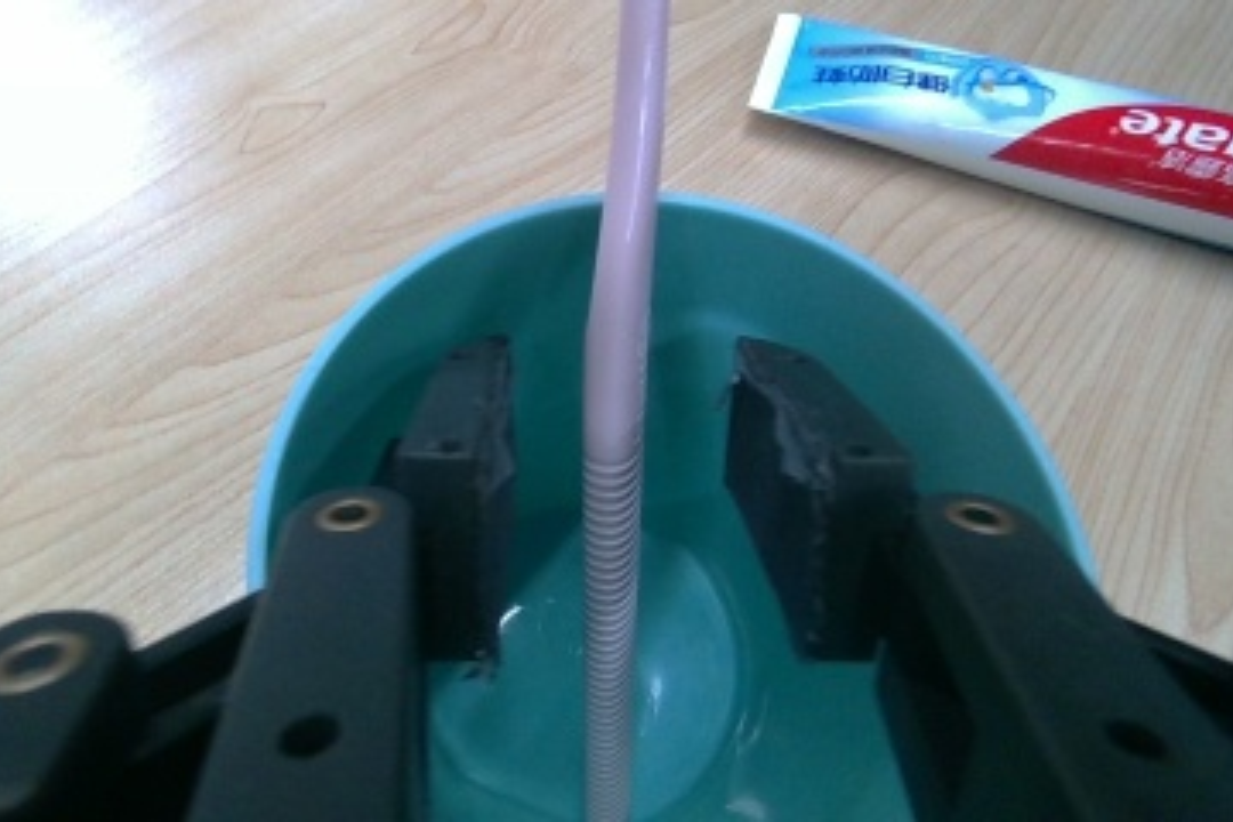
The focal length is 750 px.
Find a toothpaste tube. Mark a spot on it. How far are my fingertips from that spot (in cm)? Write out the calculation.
Where the fingertips would meet: pixel (642, 424), depth ≈ 11.2 cm
Toothpaste tube: pixel (1176, 166), depth ≈ 22.2 cm
Forward = object depth - fingertip depth = 22.2 - 11.2 = 11.0 cm
Right of the fingertips ≈ 17.1 cm
Down from the fingertips ≈ -7.6 cm
Total distance = sqrt(forward^2 + right^2 + down^2) = sqrt(11.0^2 + 17.1^2 + (-7.6)^2) = 21.7 cm
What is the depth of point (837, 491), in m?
0.07
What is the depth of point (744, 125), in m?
0.25
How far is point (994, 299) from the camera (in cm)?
22.6
